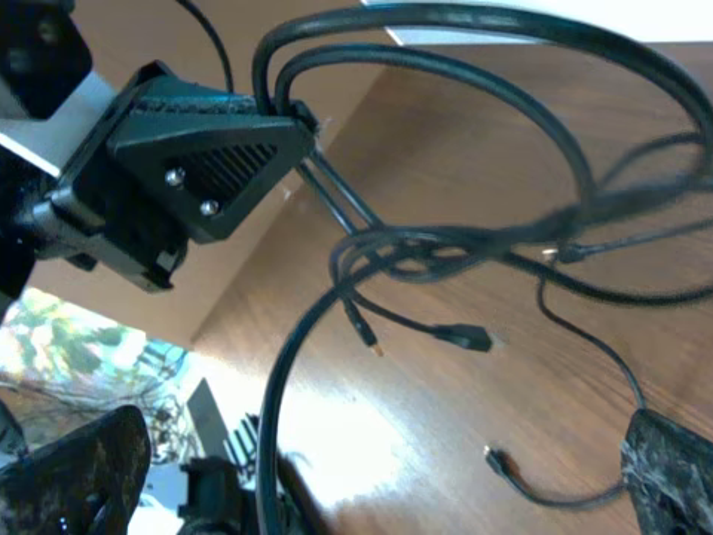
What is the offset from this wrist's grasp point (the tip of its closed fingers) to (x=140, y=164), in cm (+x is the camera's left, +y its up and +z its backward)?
(9.5, 7.7, -10.9)

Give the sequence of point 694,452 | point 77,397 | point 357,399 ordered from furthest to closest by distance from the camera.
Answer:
point 77,397 > point 357,399 > point 694,452

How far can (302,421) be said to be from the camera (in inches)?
27.88

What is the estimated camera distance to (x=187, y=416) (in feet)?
8.540

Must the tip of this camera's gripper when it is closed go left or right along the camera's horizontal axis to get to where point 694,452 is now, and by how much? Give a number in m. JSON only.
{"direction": "right", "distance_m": 0.046}

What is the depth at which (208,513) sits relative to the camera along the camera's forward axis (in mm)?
509

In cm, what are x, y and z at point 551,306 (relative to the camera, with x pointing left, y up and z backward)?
(-21.3, -4.3, -51.3)

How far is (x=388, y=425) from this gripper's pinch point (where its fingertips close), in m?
0.526

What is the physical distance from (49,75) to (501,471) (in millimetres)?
467

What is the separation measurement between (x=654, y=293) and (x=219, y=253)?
2.726 ft

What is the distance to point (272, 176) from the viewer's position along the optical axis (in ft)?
0.690

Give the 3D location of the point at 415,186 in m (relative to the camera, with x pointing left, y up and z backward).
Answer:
(-0.097, 0.132, -0.784)

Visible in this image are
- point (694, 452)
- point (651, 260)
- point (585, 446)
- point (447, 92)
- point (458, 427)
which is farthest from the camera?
point (447, 92)

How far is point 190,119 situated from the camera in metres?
0.199

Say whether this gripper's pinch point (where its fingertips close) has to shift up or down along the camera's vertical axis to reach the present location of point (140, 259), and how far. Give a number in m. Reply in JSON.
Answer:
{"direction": "up", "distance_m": 0.038}

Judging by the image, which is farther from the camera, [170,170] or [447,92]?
[447,92]

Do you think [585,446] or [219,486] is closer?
[585,446]

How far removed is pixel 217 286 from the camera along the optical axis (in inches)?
41.92

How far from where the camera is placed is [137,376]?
2.756 m

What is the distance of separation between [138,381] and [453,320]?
8.512ft

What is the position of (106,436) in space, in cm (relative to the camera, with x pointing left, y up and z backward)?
(4.3, -2.9, -8.5)

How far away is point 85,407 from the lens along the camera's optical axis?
8.382ft

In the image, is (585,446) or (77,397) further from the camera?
(77,397)

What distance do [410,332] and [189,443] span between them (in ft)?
7.231

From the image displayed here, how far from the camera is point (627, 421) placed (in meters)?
0.410

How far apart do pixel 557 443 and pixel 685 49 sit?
0.482 metres

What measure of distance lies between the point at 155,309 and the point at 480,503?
781 mm
